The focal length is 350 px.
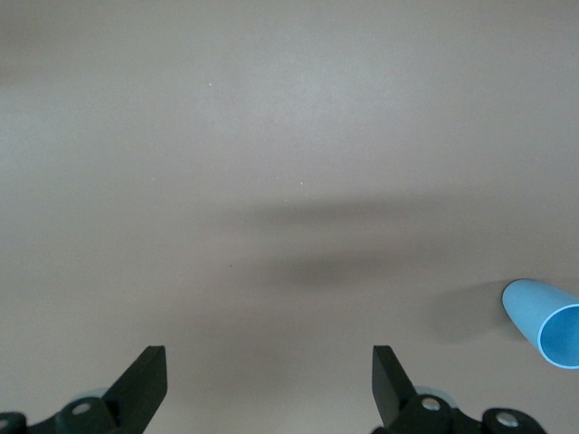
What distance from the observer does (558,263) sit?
46.9 centimetres

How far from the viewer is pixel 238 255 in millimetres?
494

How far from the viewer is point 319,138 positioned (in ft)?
1.481

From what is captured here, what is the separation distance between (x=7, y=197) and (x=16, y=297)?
156 millimetres

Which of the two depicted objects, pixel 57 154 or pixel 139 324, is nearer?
pixel 57 154

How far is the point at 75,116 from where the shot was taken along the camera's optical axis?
18.28 inches

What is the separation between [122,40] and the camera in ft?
1.441

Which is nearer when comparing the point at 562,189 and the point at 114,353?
the point at 562,189

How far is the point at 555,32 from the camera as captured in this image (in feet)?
1.338

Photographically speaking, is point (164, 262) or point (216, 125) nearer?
point (216, 125)

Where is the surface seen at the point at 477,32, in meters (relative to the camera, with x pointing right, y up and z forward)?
(0.220, 0.224, 0.413)

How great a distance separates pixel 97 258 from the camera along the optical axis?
0.509m

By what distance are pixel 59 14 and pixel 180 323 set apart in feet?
1.443

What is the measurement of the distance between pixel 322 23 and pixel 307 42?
29mm

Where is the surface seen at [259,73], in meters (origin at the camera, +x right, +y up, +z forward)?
(-0.042, 0.185, 0.438)

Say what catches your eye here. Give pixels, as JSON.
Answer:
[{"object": "blue cup", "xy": [547, 330]}]

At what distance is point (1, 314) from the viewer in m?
0.540

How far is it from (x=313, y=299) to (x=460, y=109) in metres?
0.316
